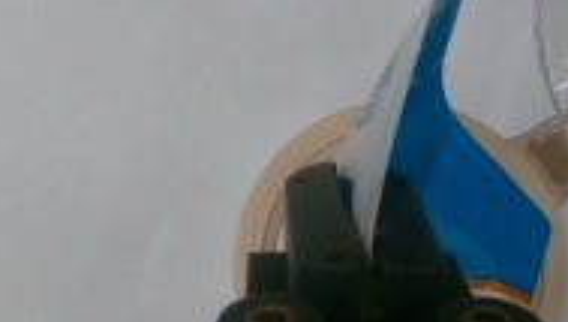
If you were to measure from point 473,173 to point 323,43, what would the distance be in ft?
0.410

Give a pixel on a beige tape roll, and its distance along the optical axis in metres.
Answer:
(259, 227), 0.151 metres

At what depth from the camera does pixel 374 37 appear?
10.28 inches

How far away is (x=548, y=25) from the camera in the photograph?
13.2 cm

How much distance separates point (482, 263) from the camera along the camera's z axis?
0.483 ft

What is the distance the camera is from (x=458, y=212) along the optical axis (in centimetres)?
14.8

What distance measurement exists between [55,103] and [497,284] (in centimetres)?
17.9

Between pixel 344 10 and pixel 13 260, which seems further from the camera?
pixel 344 10

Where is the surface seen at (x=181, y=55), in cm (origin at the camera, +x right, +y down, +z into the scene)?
(-3.9, -4.0, 25.8)

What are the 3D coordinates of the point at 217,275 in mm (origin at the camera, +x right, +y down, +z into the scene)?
(-24, 43, 242)

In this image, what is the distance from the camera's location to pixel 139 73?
25.6cm

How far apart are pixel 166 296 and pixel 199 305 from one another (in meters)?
0.013

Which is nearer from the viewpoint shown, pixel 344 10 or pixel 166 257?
pixel 166 257

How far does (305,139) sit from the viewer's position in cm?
15.8

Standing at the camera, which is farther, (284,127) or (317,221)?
(284,127)

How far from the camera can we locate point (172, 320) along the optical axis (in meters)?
0.238

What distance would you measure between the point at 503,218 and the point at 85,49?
0.176m

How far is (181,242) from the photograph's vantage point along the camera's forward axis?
9.60 inches
